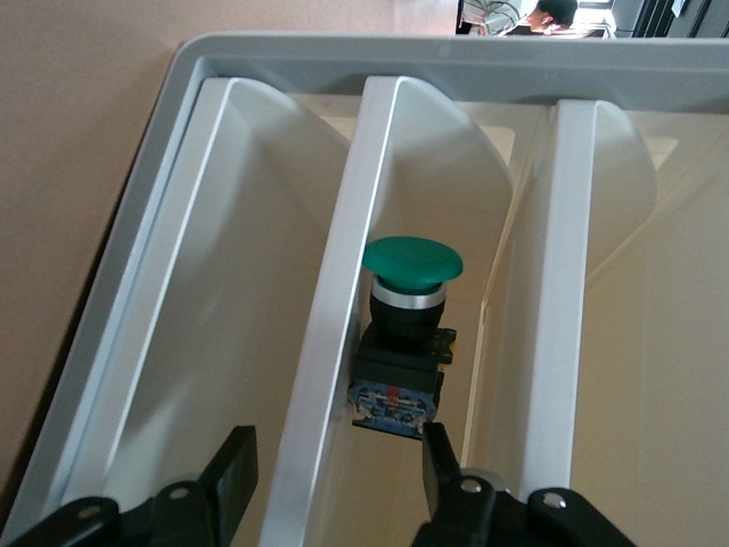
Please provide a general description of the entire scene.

A pale, grey-rimmed tray divided into long compartments rests on a brownish surface. A green mushroom-shaped push button with a black body sits in one of the compartments, and two black gripper fingers extend from the bottom edge of the view. Part of a person with dark hair can be seen in the background at the top.

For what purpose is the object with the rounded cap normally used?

Operating an electrical circuit by pressing

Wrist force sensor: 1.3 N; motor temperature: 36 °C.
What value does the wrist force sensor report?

1.3 N

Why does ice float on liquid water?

Ice floats because it is less dense than liquid water.

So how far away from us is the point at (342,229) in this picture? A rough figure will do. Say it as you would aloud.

Fourteen centimetres

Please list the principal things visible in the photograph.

A green push-button switch, a pale tray with dividers, two black gripper fingers and part of a person in the background are visible.

